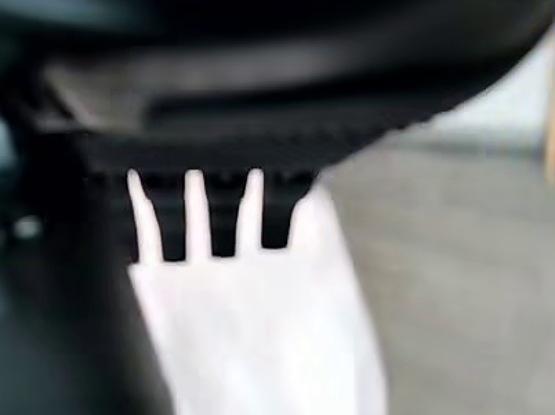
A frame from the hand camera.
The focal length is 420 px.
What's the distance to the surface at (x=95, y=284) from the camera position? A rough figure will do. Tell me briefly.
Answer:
That's 0.06 m.
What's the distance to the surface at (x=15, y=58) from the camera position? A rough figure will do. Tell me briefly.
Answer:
That's 0.05 m.
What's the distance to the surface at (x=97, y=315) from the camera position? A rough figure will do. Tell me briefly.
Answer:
That's 0.06 m.
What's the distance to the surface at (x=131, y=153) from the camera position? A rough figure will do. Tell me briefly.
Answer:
That's 0.07 m.
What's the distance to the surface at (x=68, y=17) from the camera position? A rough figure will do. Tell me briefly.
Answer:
That's 0.04 m.
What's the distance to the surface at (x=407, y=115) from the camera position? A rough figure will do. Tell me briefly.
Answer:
That's 0.06 m.
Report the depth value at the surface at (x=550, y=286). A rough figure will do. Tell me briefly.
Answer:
1.03 m, roughly.
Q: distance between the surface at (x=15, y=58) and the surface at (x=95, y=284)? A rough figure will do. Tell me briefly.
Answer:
That's roughly 0.03 m.
